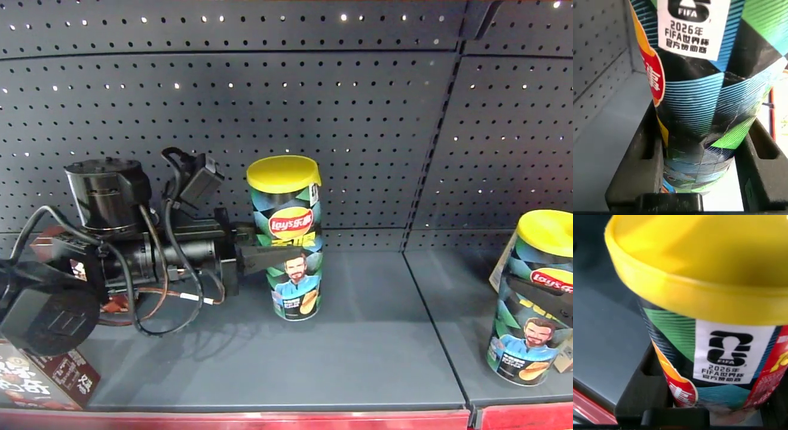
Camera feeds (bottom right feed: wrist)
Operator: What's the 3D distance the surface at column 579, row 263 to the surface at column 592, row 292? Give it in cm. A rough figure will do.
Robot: 7
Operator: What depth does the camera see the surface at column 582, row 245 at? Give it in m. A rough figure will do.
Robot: 0.38
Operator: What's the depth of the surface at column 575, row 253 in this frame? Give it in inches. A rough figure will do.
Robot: 15
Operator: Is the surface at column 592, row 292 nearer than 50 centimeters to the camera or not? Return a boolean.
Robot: True
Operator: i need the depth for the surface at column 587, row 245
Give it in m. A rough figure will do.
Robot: 0.38
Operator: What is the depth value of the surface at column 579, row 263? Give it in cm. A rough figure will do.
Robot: 36
